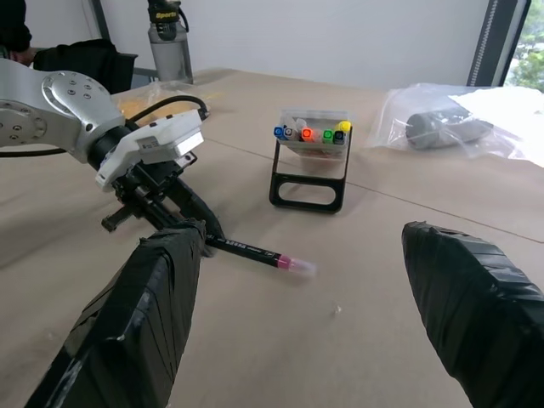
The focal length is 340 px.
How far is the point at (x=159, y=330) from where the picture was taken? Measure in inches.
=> Around 2.6 inches
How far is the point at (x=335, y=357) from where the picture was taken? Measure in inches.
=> Around 8.2 inches
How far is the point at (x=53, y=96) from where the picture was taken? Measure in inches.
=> Around 10.1 inches
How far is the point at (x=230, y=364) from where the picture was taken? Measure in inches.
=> Around 8.2 inches
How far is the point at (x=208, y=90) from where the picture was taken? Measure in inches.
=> Around 28.0 inches
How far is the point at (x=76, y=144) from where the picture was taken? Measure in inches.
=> Around 10.8 inches
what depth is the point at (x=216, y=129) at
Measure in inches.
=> Around 20.5 inches
